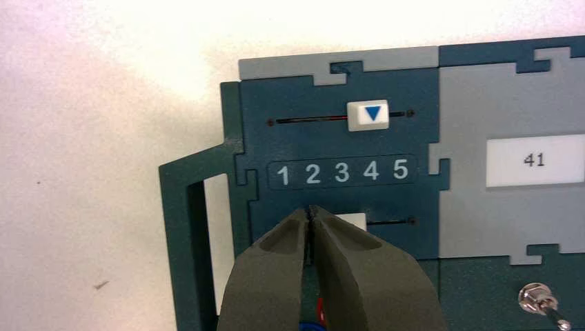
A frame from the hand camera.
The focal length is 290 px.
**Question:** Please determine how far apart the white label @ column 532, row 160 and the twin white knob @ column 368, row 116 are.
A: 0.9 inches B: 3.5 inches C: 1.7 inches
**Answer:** B

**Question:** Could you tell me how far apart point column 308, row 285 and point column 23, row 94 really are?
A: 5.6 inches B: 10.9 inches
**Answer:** B

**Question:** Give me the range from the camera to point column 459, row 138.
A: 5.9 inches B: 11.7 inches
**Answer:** A

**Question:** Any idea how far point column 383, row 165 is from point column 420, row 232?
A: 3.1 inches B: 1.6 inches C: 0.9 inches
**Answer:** B

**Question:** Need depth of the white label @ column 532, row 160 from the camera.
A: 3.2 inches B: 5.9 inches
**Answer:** B

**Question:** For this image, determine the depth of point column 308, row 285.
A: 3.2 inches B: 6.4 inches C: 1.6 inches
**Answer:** B

